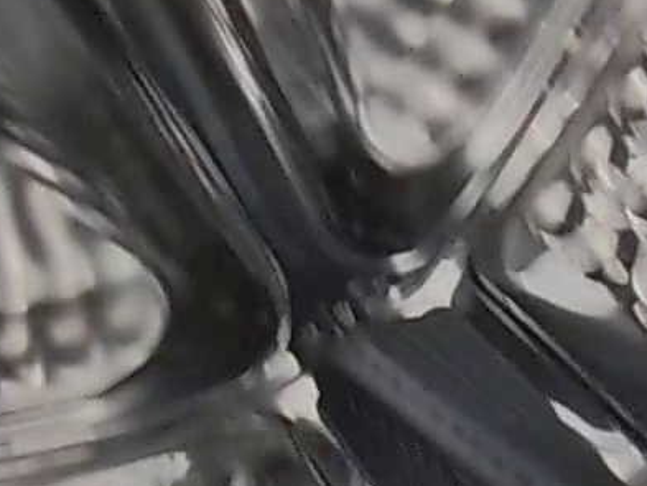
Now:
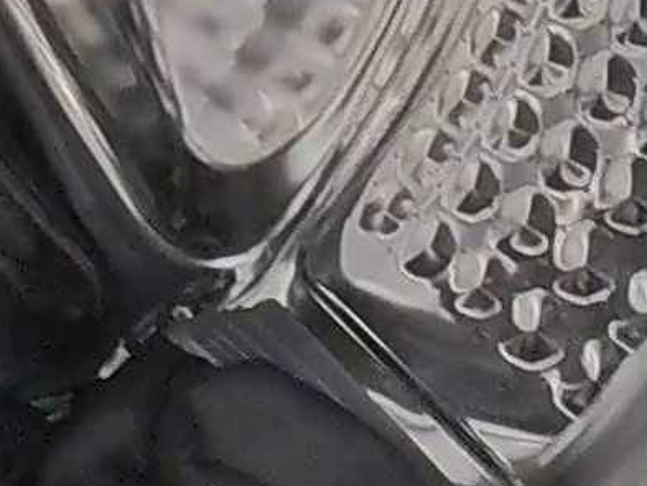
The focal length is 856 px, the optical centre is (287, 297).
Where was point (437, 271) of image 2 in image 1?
[619, 280]
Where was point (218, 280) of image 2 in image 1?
[382, 281]
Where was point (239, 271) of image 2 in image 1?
[404, 272]
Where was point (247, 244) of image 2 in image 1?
[418, 245]
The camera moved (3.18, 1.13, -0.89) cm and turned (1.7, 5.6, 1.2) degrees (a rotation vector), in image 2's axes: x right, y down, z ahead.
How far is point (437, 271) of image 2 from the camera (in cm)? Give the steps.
In image 1: (619, 280)
Lens distortion: too large to triangulate
Depth by eye ≈ 32.4 cm
